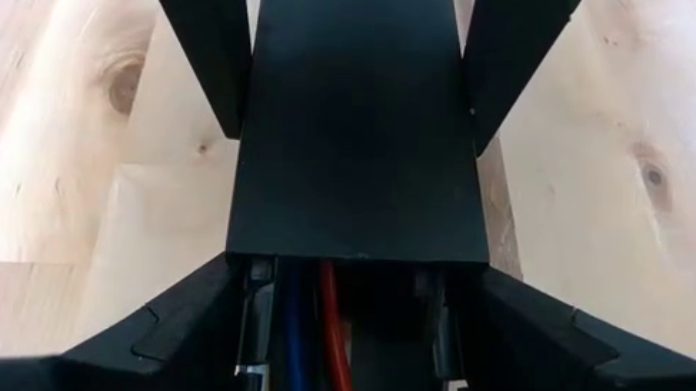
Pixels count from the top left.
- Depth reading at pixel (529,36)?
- 92 millimeters.
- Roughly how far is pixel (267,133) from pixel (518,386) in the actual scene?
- 68 millimeters.
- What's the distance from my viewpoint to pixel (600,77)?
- 182 millimeters.
